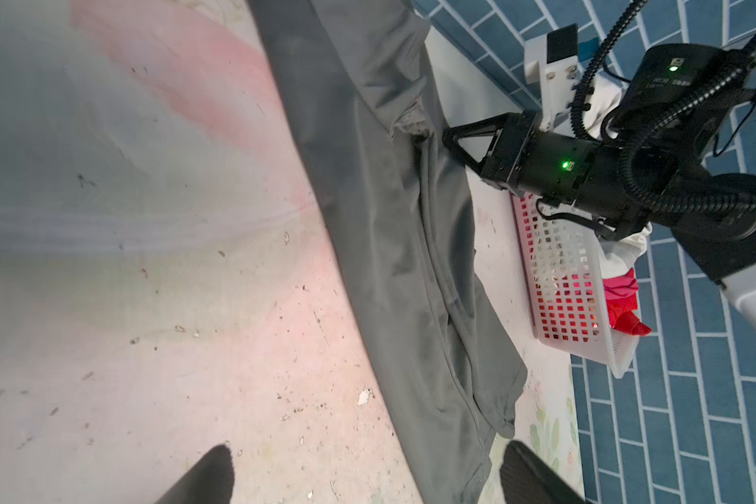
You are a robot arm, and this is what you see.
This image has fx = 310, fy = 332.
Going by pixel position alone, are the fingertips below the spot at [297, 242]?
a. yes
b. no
a. yes
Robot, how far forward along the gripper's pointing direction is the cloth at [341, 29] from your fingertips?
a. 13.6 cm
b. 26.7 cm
b. 26.7 cm
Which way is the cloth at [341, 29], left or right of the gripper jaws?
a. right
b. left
b. left
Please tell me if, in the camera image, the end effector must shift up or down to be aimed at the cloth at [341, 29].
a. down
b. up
b. up
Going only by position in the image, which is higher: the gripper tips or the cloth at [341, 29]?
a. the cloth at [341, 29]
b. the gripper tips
a. the cloth at [341, 29]
